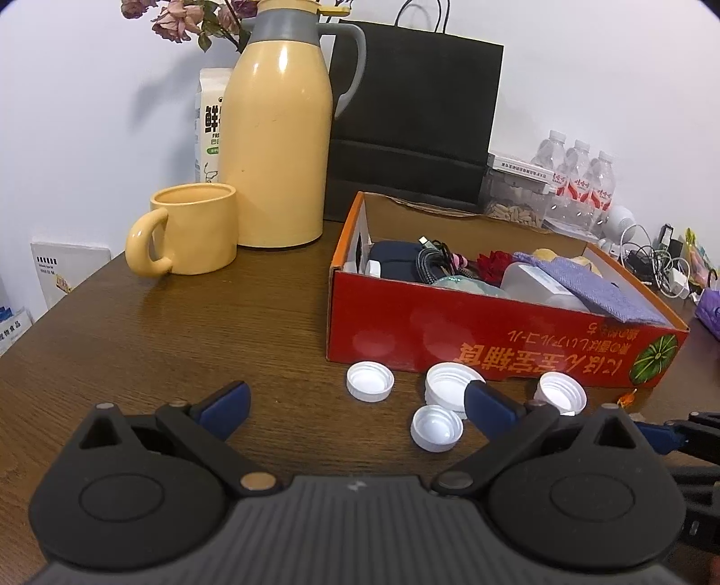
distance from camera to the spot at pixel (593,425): 7.2 centimetres
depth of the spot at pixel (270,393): 19.8 centimetres
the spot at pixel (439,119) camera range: 43.2 centimetres
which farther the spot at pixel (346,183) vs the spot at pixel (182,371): the spot at pixel (346,183)
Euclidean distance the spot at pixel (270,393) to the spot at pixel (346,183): 37.5 centimetres
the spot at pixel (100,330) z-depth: 21.9 centimetres
